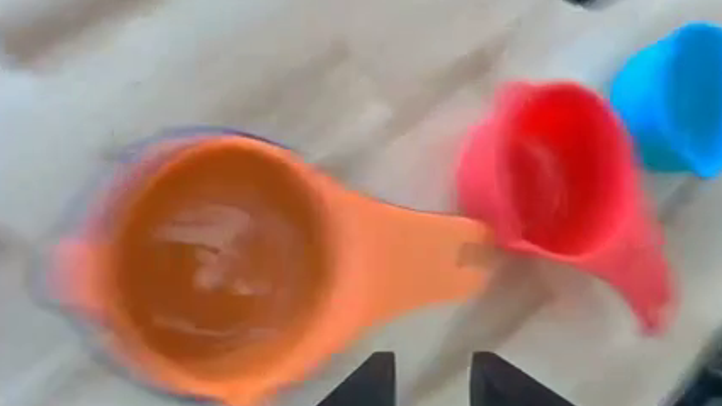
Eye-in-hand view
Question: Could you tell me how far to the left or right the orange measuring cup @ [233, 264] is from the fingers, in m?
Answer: Left: 0.070m.

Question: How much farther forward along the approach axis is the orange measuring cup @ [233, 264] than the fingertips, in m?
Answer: 0.105m.

